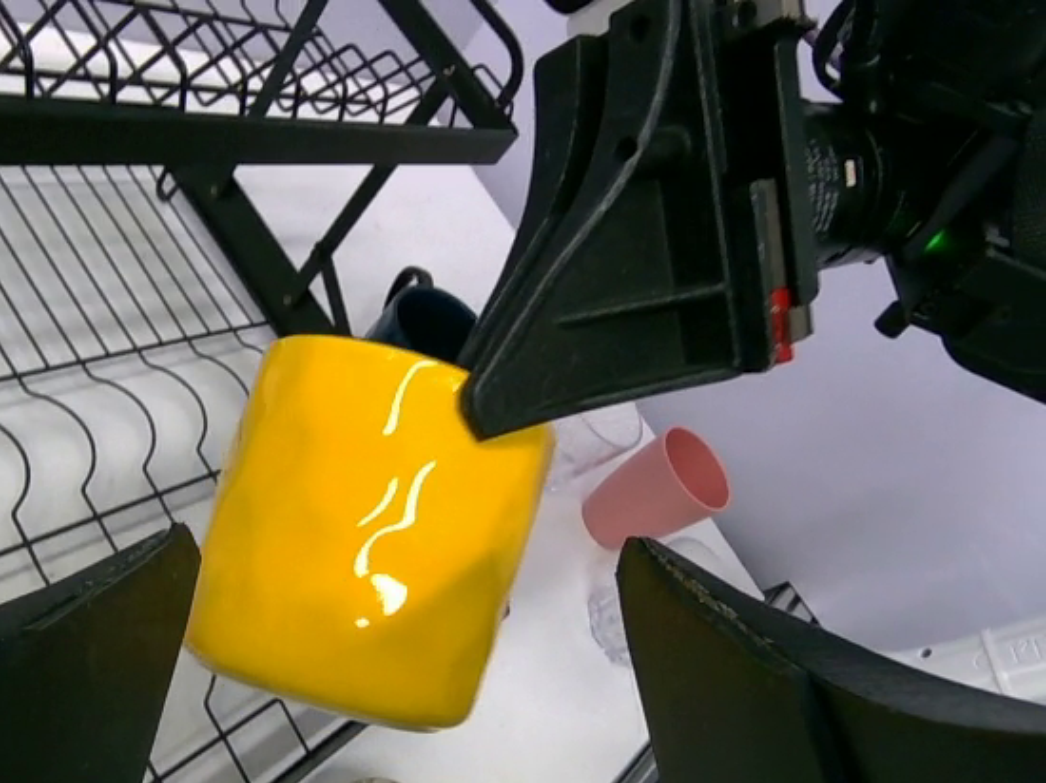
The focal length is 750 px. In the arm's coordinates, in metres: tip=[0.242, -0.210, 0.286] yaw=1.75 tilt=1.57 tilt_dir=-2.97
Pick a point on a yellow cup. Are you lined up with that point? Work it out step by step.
Yellow cup: at (371, 527)
Spot straight below the gripper: (334, 608)
Error right in the picture: about 0.002 m
Error up in the picture: about 0.017 m
Picture right, in the arm's axes = (cos(yaw), sin(yaw)) = (cos(1.75), sin(1.75)) = (-0.178, 0.984)
Picture up, in the arm's axes = (-sin(yaw), cos(yaw)) = (-0.984, -0.178)
Move = error right * picture right + error up * picture up = 0.002 * (-0.178, 0.984) + 0.017 * (-0.984, -0.178) = (-0.017, -0.001) m
New position = tip + move = (0.242, -0.210) + (-0.017, -0.001) = (0.225, -0.211) m
Distance to move = sqrt((-0.017)^2 + (-0.001)^2) = 0.017 m
Lined up (within 0.02 m)? 0.017 < 0.02, so yes
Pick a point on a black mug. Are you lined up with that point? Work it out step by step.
Black mug: at (426, 322)
Spot straight below the gripper: (334, 608)
Error right in the picture: about 0.132 m
Error up in the picture: about 0.354 m
Picture right, in the arm's axes = (cos(yaw), sin(yaw)) = (cos(1.75), sin(1.75)) = (-0.178, 0.984)
Picture up, in the arm's axes = (-sin(yaw), cos(yaw)) = (-0.984, -0.178)
Move = error right * picture right + error up * picture up = 0.132 * (-0.178, 0.984) + 0.354 * (-0.984, -0.178) = (-0.372, 0.067) m
New position = tip + move = (0.242, -0.210) + (-0.372, 0.067) = (-0.130, -0.143) m
Distance to move = sqrt((-0.372)^2 + 0.067^2) = 0.378 m
Lined up (within 0.02 m)? 0.378 >= 0.02, so no
